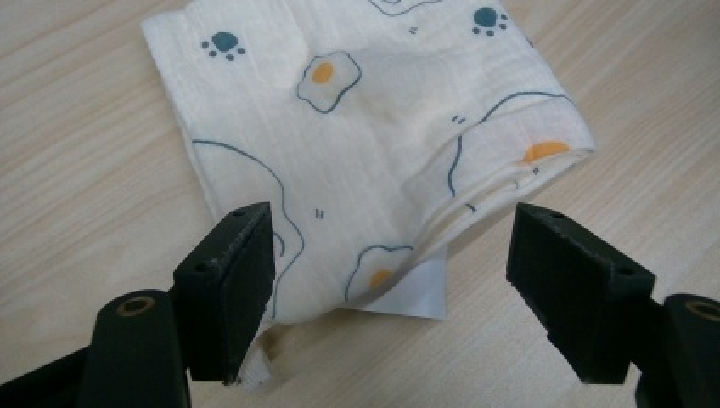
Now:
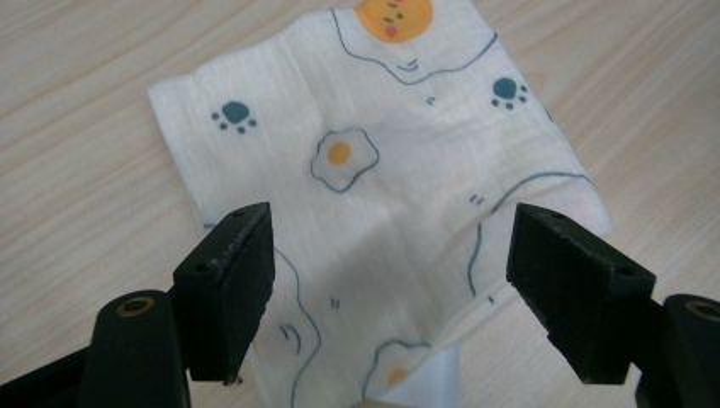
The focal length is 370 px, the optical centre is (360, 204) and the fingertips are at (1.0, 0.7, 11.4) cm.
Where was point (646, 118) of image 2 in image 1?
[628, 48]
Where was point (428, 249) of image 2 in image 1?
[411, 163]
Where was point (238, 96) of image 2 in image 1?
[227, 27]
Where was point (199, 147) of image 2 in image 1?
[189, 71]
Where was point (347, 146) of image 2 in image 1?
[330, 65]
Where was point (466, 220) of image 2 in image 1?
[448, 137]
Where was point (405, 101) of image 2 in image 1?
[388, 30]
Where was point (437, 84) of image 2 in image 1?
[419, 14]
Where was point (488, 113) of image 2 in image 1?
[469, 40]
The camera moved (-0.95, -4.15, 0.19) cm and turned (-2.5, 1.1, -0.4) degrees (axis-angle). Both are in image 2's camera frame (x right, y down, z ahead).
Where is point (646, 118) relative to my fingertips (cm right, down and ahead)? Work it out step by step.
In image 1: (628, 48)
Lens distortion: small
Corrected for the turn = (628, 48) rotated by (2.5, -1.1, 0.4) degrees = (623, 33)
Parallax in y = 33 − 118 = -85 px
Pixels from centre = 33 − 204 = -171 px
Depth = (focal length × move down − pixels from centre × move ahead) ÷ parallax = (370 × (-4.15) − (-171) × 0.19) ÷ (-85) = (-1535.5 − (-32.49)) ÷ (-85) = -1503.01 ÷ (-85) = 17.7 cm
Right of the camera ≈ 13.8 cm
Down from the camera ≈ -4.2 cm
Offset = (right, down, depth) − fingertips = (13.8, -4.2, 17.7) − (1.0, 0.7, 11.4) = (12.8, -4.9, 6.3) cm
Would closing now pinch that exact spot? no
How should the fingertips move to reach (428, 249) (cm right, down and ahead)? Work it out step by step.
In image 1: (411, 163)
Lens distortion: small
Corrected for the turn = (411, 163) rotated by (2.5, -1.1, 0.4) degrees = (404, 147)
Parallax in y = 147 − 249 = -102 px
Pixels from centre = 147 − 204 = -57 px
Depth = (focal length × move down − pixels from centre × move ahead) ÷ parallax = (370 × (-4.15) − (-57) × 0.19) ÷ (-102) = (-1535.5 − (-10.83)) ÷ (-102) = -1524.67 ÷ (-102) = 14.9 cm
Right of the camera = (x − centre x) × depth ÷ focal length = (428 − 360) × 14.9 ÷ 370 = 2.7 cm
Down from the camera = (y − centre y) × depth ÷ focal length = (249 − 204) × 14.9 ÷ 370 = 1.8 cm
Offset = (right, down, depth) − fingertips = (2.7, 1.8, 14.9) − (1.0, 0.7, 11.4) = (1.7, 1.1, 3.5) cm
Would closing now pinch that exact spot? no
